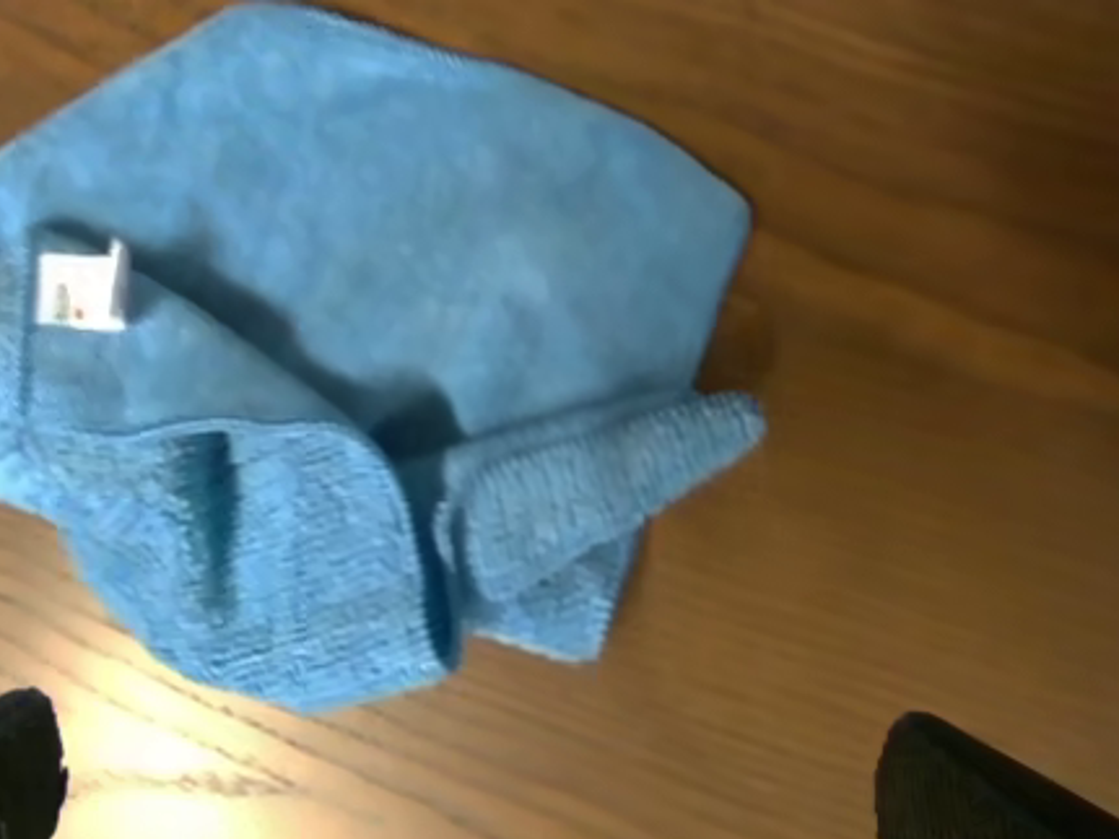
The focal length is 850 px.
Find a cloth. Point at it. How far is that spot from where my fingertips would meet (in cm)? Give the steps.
Where the fingertips would meet: pixel (463, 773), depth ≈ 9.5 cm
Cloth: pixel (344, 338), depth ≈ 25.1 cm
Forward = object depth − fingertip depth = 25.1 − 9.5 = 15.6 cm
Right of the fingertips ≈ -3.6 cm
Down from the fingertips ≈ -7.2 cm
Distance = √(forward² + right² + down²) = √(15.6² + (-3.6)² + (-7.2)²) = 17.6 cm
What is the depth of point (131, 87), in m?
0.26
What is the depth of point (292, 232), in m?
0.25
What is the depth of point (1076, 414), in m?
0.24
